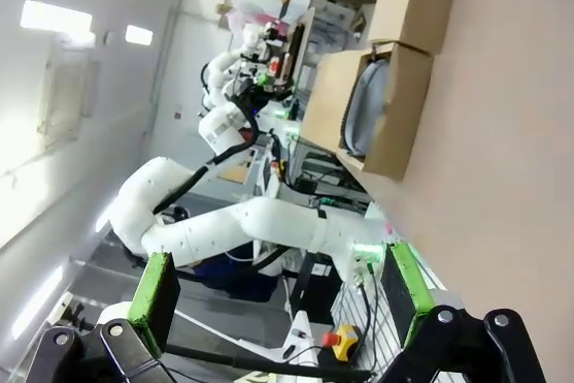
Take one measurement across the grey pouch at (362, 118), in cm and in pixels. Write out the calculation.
Physical size: about 20.0 cm
Edges: (351, 153), (381, 59)
Apparent size = sqrt((381 - 351)^2 + (153 - 59)^2) = 99 px
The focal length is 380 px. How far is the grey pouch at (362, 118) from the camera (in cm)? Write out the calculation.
Depth = focal length * physical size / apparent size = 380 * 20.0 / 99 = 76.8 cm
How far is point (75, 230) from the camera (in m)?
3.51
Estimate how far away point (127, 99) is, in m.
4.26
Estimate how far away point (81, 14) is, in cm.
269.8
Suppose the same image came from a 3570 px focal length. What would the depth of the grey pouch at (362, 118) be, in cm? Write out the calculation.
Depth = focal length * physical size / apparent size = 3570 * 20.0 / 99 = 721.2 cm
